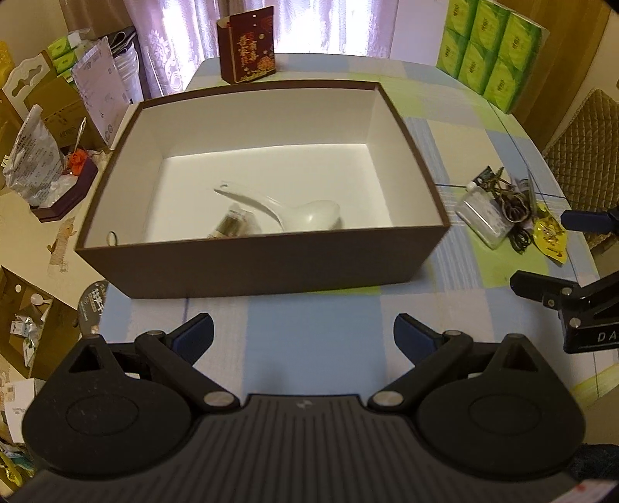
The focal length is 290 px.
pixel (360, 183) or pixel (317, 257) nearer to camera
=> pixel (317, 257)
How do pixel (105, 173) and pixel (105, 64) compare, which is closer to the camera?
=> pixel (105, 173)
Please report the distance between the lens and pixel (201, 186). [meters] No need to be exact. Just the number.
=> 0.40
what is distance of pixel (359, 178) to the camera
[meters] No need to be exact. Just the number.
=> 0.41
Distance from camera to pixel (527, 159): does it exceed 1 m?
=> No.
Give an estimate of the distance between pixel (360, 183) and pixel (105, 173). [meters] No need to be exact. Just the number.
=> 0.33
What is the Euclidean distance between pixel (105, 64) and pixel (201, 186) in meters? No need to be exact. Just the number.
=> 1.09
